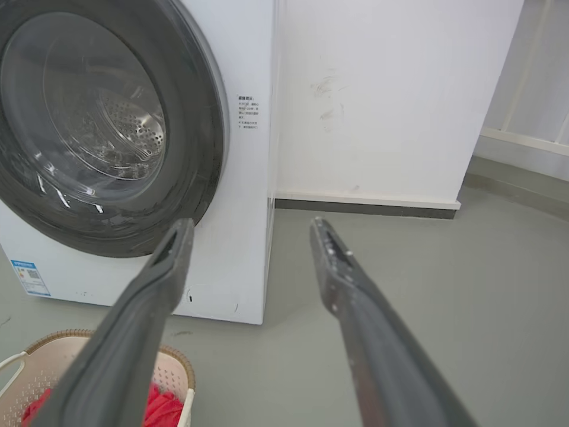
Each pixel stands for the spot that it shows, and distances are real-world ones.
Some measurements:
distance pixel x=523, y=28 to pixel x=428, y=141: 28.4 inches
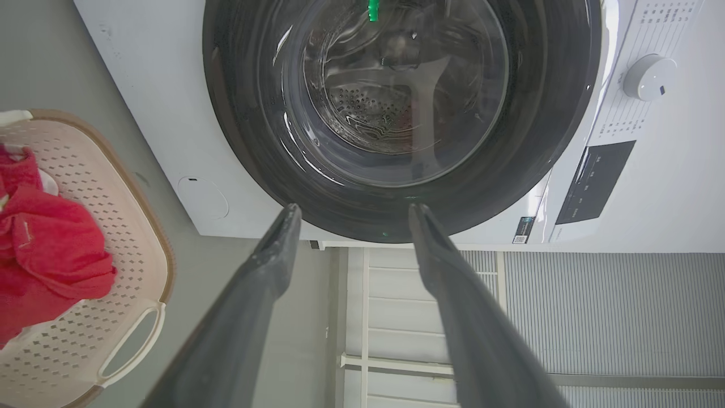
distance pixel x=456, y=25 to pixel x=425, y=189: 9.4 inches
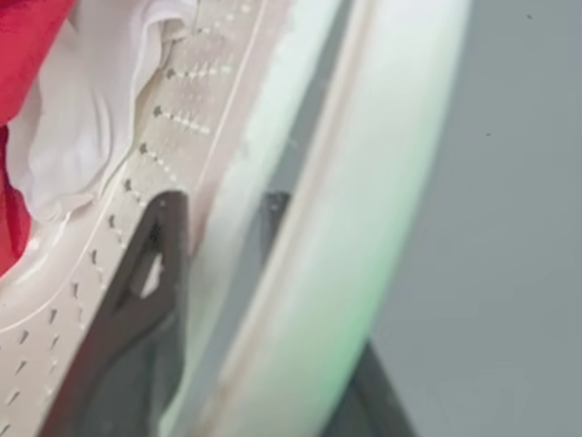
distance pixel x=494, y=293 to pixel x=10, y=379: 11.7 inches
